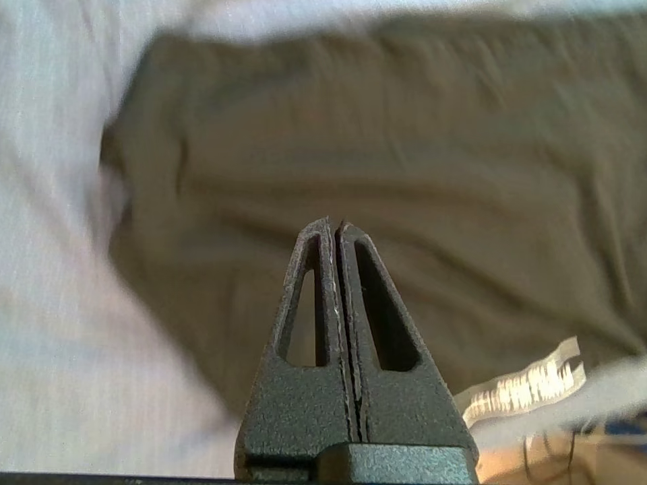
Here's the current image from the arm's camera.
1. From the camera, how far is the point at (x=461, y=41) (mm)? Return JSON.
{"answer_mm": 326}
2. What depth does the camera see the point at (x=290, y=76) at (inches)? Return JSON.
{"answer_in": 11}
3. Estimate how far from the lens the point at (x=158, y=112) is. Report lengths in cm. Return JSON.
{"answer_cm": 24}
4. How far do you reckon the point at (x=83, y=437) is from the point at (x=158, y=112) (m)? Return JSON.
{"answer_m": 0.19}
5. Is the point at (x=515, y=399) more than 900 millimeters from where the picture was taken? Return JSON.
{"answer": false}
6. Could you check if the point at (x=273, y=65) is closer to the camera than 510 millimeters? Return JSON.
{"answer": true}
